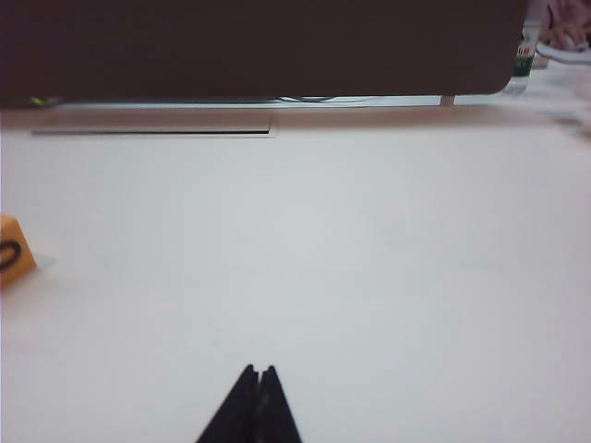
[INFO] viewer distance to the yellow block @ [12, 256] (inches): 13.8
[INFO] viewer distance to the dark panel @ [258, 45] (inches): 26.9
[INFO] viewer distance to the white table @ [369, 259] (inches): 14.5
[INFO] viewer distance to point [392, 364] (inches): 10.8
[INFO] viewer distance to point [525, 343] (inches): 11.2
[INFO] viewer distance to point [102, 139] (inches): 24.9
